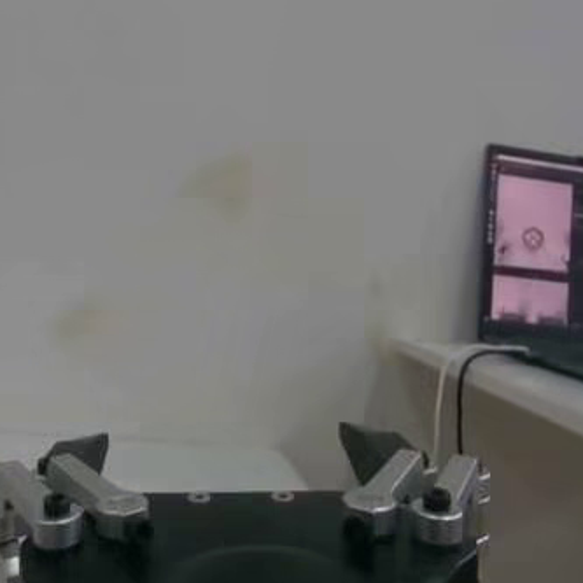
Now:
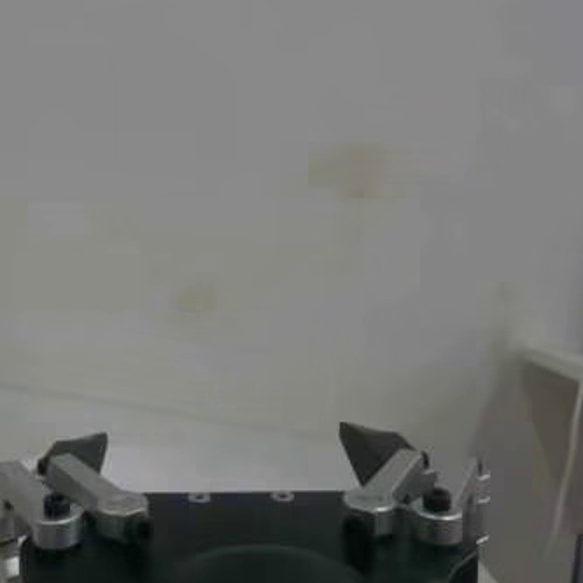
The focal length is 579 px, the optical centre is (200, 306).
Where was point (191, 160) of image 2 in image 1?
[65, 179]
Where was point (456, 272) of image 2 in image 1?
[330, 274]
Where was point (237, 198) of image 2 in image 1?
[114, 215]
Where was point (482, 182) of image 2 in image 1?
[348, 188]
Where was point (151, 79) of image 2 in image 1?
[18, 100]
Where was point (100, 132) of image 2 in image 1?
out of view
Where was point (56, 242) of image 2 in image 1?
out of view
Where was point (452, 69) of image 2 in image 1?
[312, 82]
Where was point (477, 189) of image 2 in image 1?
[344, 195]
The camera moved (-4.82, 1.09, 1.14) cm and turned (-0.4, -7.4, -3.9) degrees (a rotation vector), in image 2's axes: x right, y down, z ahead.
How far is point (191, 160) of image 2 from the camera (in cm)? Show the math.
Match in image 1: (65, 179)
Lens distortion: small
Without the rotation = (65, 179) rotated by (0.4, 7.4, 3.9) degrees = (151, 171)
Disparity in x = 151 − 191 = -40 px
Pixels from centre = 151 − 200 = -49 px
Depth = (focal length × move right − pixels from centre × move ahead) ÷ disparity = (579 × (-4.82) − (-49) × 1.14) ÷ (-40) = (-2790.78 − (-55.86)) ÷ (-40) = -2734.92 ÷ (-40) = 68.4 cm
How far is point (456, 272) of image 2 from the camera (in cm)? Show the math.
Match in image 1: (330, 274)
Lens distortion: small
Without the rotation = (330, 274) rotated by (0.4, 7.4, 3.9) degrees = (413, 280)
Disparity in x = 413 − 456 = -43 px
Pixels from centre = 413 − 200 = 213 px
Depth = (focal length × move right − pixels from centre × move ahead) ÷ disparity = (579 × (-4.82) − 213 × 1.14) ÷ (-43) = (-2790.78 − 242.82) ÷ (-43) = -3033.6 ÷ (-43) = 70.5 cm
